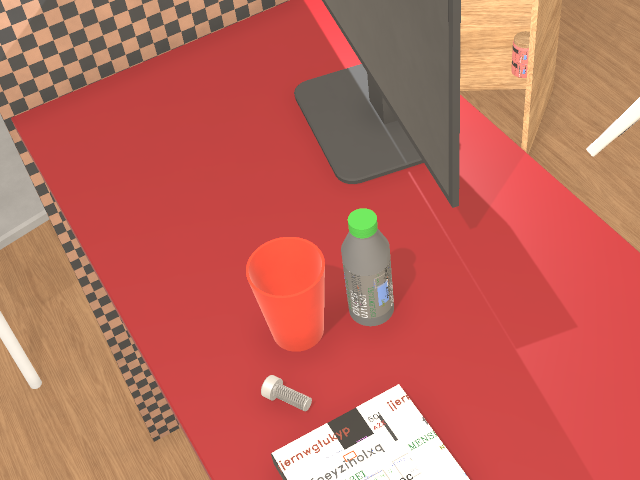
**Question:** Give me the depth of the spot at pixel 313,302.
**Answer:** 985 mm

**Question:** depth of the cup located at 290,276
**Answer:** 1047 mm

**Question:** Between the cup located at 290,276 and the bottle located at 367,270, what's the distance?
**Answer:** 101 mm

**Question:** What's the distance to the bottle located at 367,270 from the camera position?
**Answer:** 988 mm

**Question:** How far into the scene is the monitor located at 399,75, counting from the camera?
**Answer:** 1088 mm

